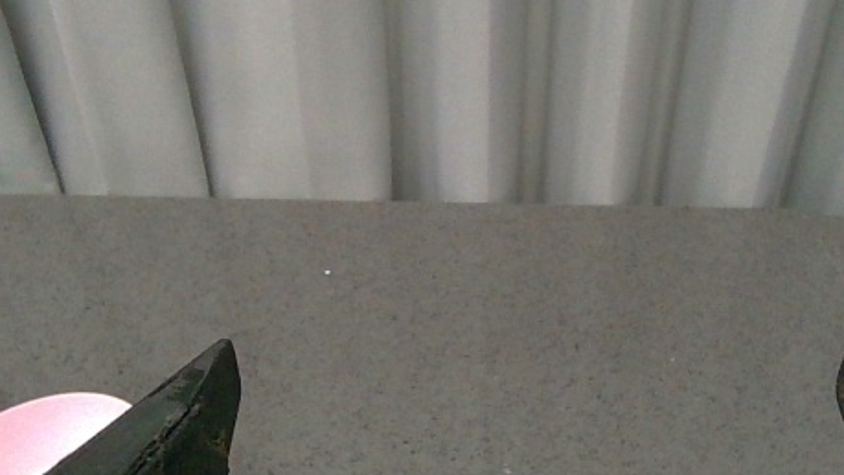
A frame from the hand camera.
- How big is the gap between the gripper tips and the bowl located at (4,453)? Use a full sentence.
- From the fingertips, the distance to the bowl located at (4,453) comes to 41.9 cm.
